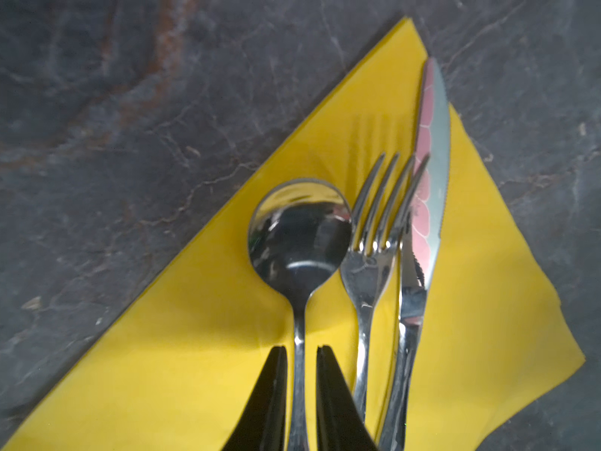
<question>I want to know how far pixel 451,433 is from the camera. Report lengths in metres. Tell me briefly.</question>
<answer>Pixel 451,433 is at a depth of 0.149 m.</answer>
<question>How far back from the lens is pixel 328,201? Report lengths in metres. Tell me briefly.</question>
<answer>The photo places pixel 328,201 at a depth of 0.081 m.</answer>
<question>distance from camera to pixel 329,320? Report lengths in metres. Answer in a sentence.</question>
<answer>From the look of it, pixel 329,320 is 0.106 m from the camera.</answer>
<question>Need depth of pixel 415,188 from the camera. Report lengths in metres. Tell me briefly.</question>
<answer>The depth of pixel 415,188 is 0.090 m.</answer>
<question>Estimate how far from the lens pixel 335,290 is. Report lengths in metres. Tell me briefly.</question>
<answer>Measured from the camera, pixel 335,290 is 0.101 m away.</answer>
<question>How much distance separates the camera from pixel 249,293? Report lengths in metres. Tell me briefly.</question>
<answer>Pixel 249,293 lies at roughly 0.096 m from the camera.</answer>
